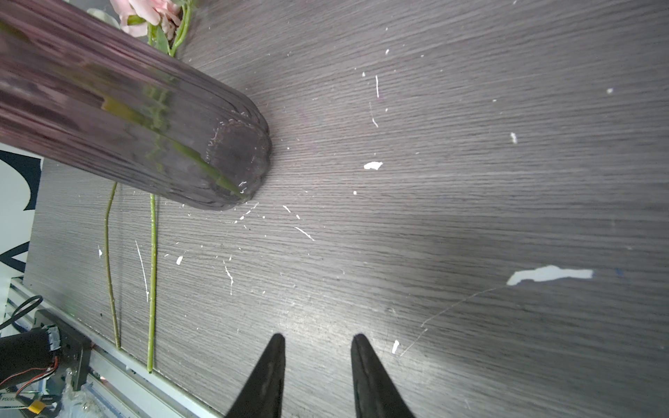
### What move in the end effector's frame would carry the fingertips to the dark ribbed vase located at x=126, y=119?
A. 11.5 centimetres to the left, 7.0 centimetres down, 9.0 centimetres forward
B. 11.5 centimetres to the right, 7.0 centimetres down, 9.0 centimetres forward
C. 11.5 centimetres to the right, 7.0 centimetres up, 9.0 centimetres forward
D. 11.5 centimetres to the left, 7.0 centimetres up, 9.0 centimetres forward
D.

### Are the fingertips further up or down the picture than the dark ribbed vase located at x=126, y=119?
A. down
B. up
A.

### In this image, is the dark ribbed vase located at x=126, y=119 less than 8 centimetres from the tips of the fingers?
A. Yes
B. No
B.

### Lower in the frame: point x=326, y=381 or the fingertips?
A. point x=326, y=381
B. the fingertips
A.

